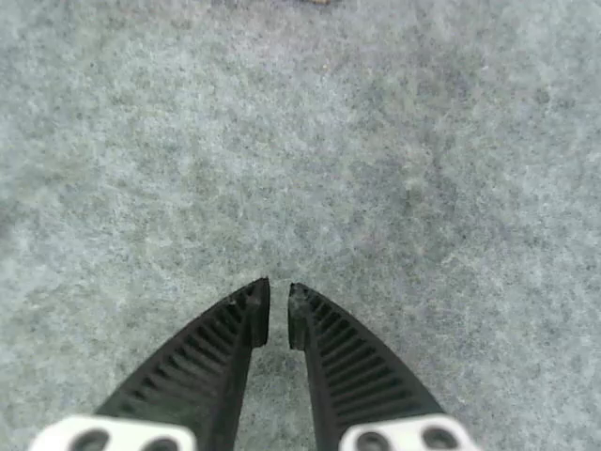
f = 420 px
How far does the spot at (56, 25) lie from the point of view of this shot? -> approx. 5.4 inches
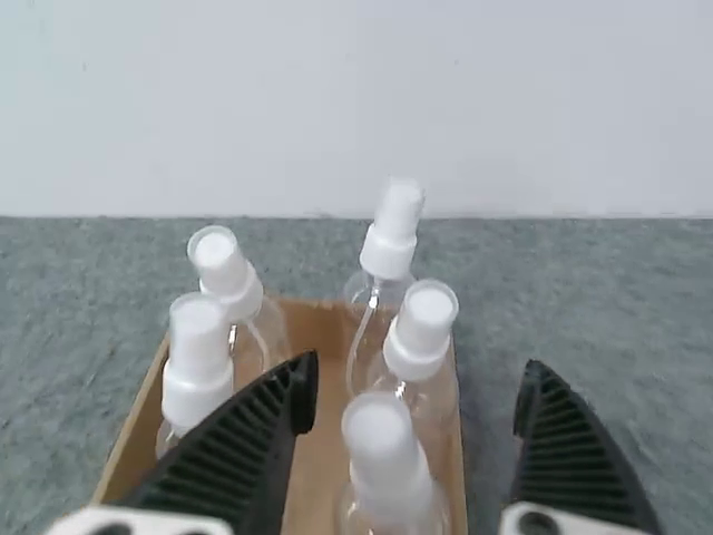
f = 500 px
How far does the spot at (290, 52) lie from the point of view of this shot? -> approx. 13.8 inches
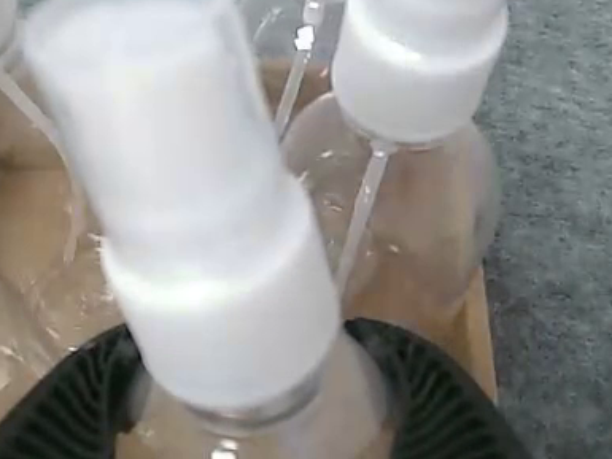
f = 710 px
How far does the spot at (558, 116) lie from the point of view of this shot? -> approx. 9.9 inches
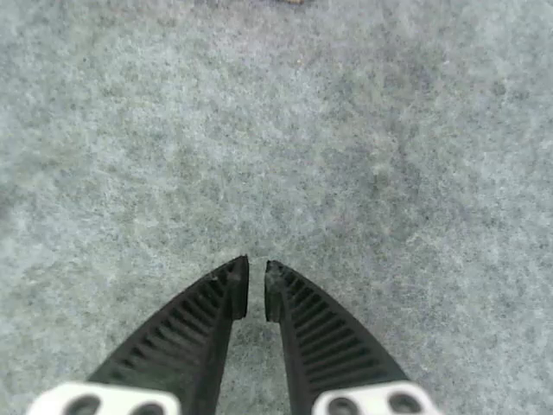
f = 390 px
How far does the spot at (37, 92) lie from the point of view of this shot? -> approx. 5.3 inches
